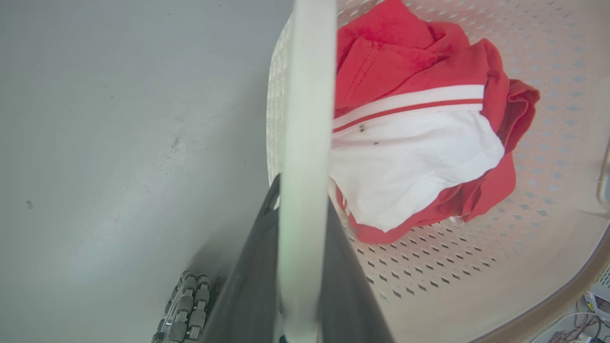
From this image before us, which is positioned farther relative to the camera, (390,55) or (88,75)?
(88,75)

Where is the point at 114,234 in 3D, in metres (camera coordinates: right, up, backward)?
(-0.325, -0.119, -0.387)

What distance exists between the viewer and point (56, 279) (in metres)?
0.374

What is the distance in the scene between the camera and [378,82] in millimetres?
198

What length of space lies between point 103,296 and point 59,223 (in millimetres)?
152

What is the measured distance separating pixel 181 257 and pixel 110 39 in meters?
0.386

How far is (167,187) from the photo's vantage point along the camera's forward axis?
15.80 inches

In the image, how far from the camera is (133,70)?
0.365m

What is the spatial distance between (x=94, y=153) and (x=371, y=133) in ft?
1.399

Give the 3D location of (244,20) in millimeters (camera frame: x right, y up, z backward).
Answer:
(-101, 244, -387)

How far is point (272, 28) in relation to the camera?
0.399m

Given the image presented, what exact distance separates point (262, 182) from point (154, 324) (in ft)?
1.129

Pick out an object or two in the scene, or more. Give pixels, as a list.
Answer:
- blurred white handle (307, 95)

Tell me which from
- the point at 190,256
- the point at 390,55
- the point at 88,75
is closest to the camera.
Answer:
the point at 390,55

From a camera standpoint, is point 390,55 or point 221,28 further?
point 221,28

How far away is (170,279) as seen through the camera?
42.9 centimetres

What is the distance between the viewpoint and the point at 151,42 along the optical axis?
36.6cm

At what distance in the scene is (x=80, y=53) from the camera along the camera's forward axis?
1.129ft
